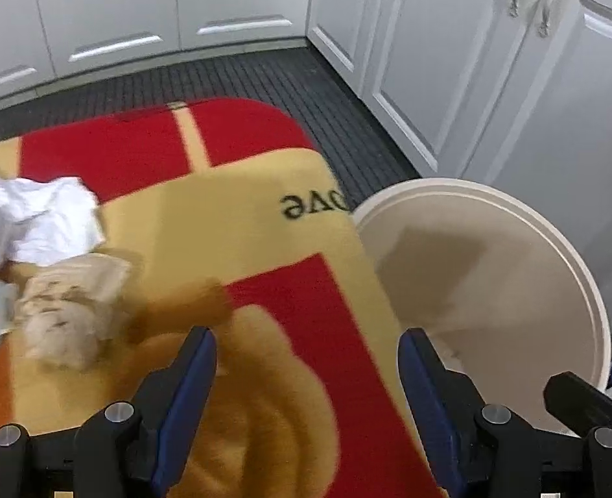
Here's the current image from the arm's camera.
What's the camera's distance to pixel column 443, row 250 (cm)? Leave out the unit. 41.3
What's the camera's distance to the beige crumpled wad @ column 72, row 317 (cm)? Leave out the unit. 14.3
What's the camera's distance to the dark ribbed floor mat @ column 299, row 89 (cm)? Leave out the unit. 122.3
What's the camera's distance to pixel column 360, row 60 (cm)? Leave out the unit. 105.2
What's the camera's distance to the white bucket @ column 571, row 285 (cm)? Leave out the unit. 32.8
